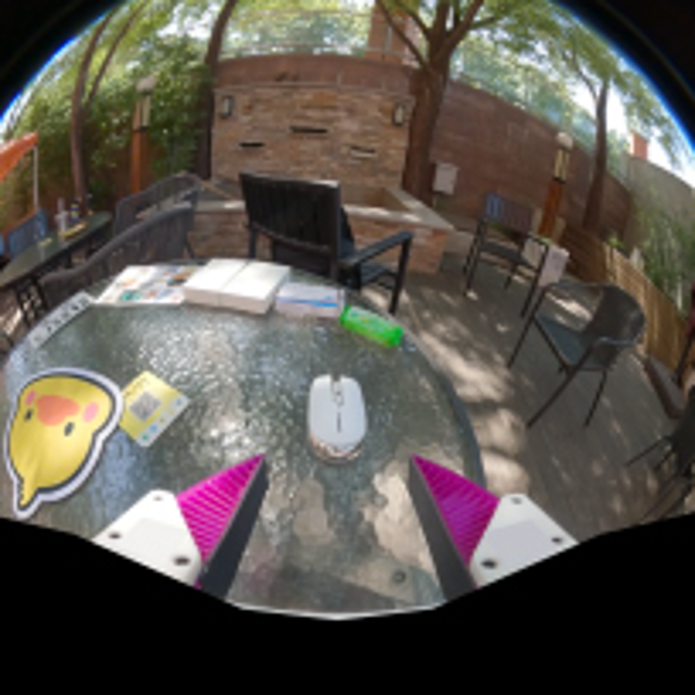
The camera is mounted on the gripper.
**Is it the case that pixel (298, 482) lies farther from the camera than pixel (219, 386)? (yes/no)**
no

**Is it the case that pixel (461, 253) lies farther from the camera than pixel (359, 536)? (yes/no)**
yes

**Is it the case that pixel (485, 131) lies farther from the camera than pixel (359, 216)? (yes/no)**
yes

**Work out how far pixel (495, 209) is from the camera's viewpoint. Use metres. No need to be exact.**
2.1 meters

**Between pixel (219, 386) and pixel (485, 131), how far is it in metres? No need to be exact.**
4.9 meters

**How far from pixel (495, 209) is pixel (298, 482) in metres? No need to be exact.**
2.7 meters

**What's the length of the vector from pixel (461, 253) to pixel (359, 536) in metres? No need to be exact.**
3.4 meters

